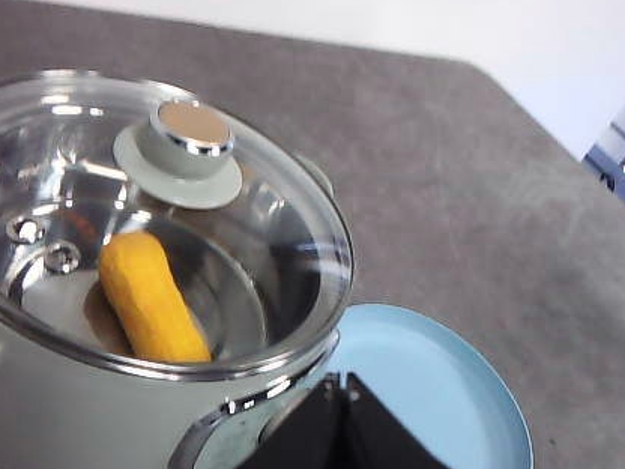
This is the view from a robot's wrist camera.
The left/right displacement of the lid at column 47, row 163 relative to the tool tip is 7.2 in to the left.
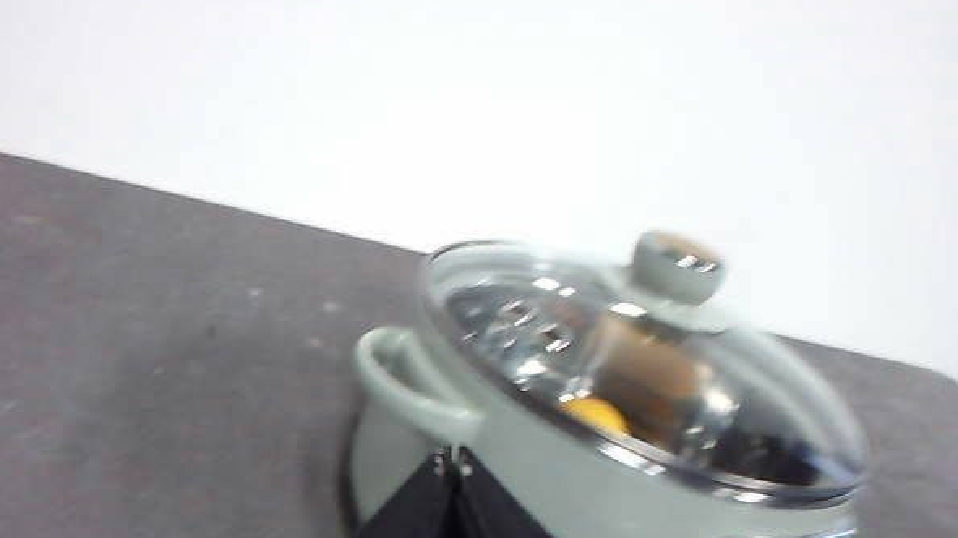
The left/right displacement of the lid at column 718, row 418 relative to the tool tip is 6.3 in to the right.
